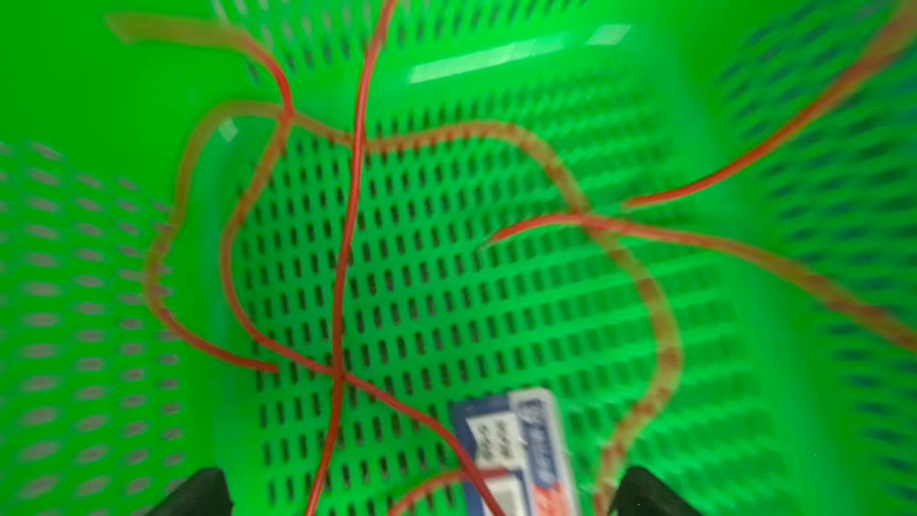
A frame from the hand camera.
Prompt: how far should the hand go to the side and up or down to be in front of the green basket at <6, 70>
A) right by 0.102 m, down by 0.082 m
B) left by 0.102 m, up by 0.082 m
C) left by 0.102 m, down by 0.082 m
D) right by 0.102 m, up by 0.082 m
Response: B

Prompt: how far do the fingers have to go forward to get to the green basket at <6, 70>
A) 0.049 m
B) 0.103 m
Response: A

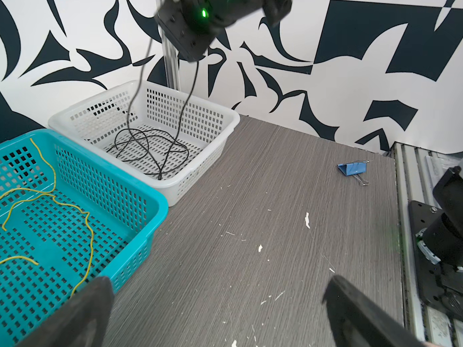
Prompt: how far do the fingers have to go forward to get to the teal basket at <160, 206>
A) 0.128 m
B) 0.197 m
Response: B

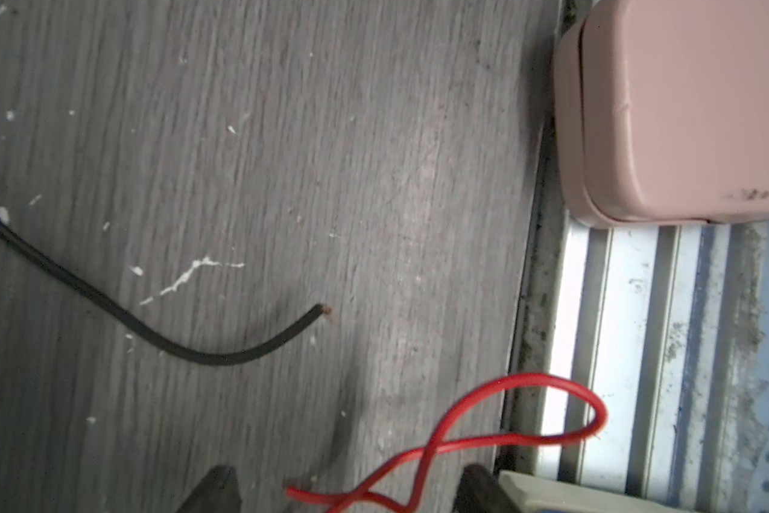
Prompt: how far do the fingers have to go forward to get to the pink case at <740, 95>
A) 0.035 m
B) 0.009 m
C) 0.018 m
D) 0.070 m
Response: D

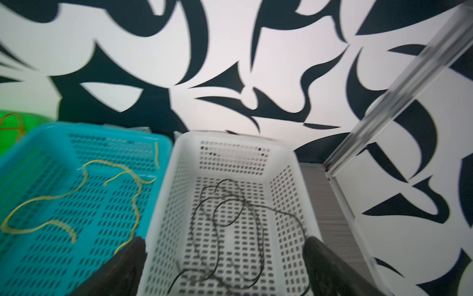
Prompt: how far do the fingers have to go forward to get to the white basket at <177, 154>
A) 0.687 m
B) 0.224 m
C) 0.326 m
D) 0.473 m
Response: B

